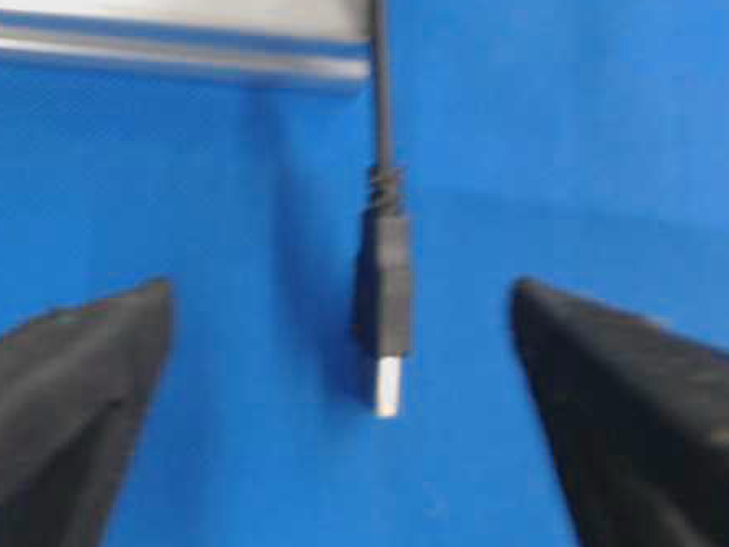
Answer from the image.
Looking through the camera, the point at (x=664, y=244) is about 23 centimeters away.
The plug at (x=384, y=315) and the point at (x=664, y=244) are 8 centimeters apart.
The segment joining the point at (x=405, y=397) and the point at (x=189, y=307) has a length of 5 centimeters.
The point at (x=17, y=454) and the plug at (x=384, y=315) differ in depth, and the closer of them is the point at (x=17, y=454).
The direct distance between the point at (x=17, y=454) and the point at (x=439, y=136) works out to 15 centimeters.
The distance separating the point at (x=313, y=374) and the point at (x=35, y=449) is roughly 11 centimeters.
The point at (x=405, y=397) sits 21 centimeters from the camera.
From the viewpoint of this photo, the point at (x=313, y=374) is 21 centimeters away.
